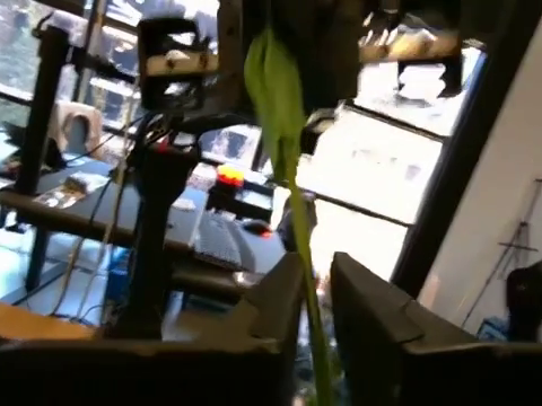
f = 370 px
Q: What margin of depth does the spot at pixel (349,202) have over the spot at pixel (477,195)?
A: It's 53 cm deeper.
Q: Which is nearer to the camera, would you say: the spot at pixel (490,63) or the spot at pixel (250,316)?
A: The spot at pixel (250,316).
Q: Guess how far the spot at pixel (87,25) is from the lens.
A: Looks like 313 cm.
